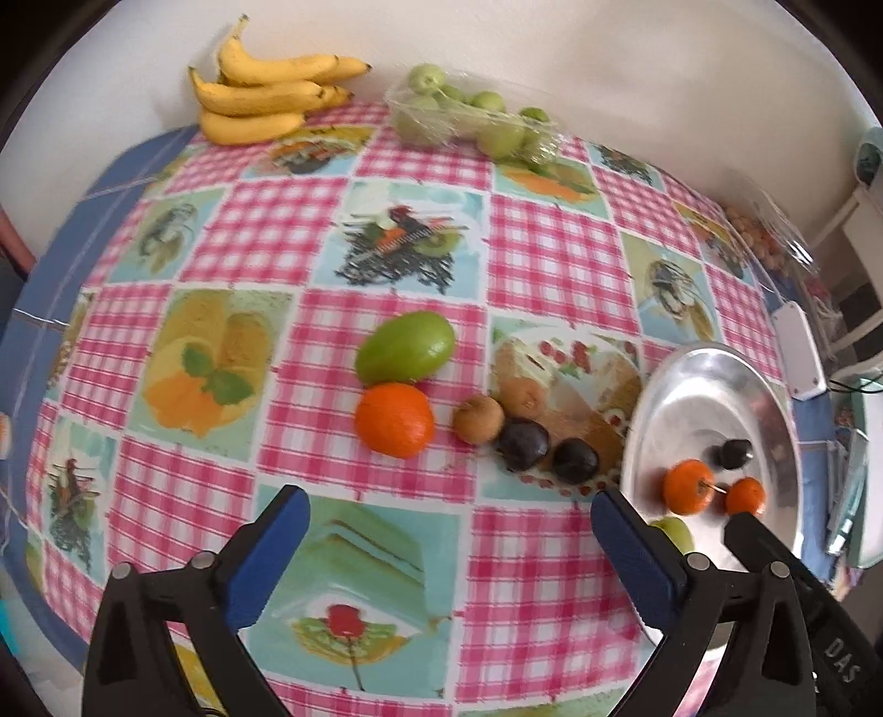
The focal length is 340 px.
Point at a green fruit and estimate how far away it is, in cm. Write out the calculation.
Location: (409, 347)
Edge pixels: (355, 366), (454, 333)
Apparent size = sqrt((454 - 355)**2 + (366 - 333)**2) = 104 px
True size ~ 5.5 cm
Depth = focal length * true size / apparent size = 340 * 5.5 / 104 = 18.0 cm
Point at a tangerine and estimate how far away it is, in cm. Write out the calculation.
Location: (393, 414)
Edge pixels: (354, 420), (433, 420)
Apparent size = 433 - 354 = 79 px
True size ~ 3.8 cm
Depth = focal length * true size / apparent size = 340 * 3.8 / 79 = 16.4 cm
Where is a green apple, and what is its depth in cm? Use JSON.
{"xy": [485, 100], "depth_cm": 27.9}
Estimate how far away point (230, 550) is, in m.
0.065
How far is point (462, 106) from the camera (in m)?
0.234
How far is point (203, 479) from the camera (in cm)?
15.9
